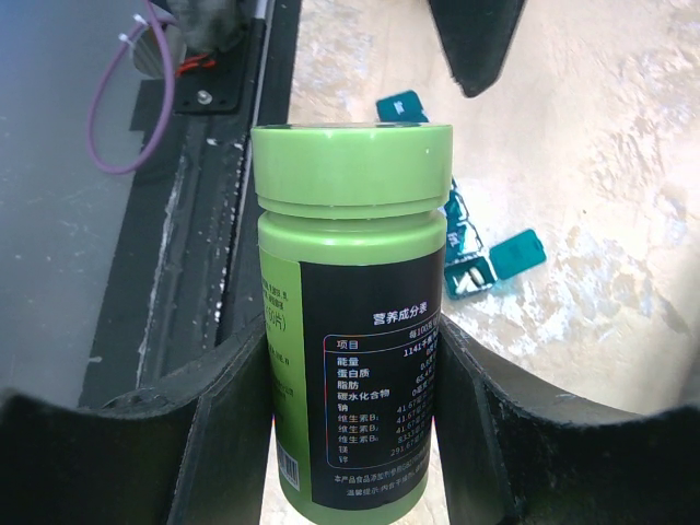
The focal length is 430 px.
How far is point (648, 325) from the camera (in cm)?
33.2
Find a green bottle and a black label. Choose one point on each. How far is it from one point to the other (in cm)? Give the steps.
Green bottle: pixel (351, 196), depth ~ 8.8 cm
Black label: pixel (370, 316), depth ~ 9.8 cm
Gap in the image plane ~ 2.6 cm
Depth gap = 9.8 - 8.8 = 1.0 cm
Distance = sqrt(gap in the image plane**2 + depth gap**2) = sqrt(2.6**2 + 1.0**2) = 2.8 cm
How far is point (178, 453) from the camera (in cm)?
6.3
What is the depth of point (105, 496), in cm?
5.1
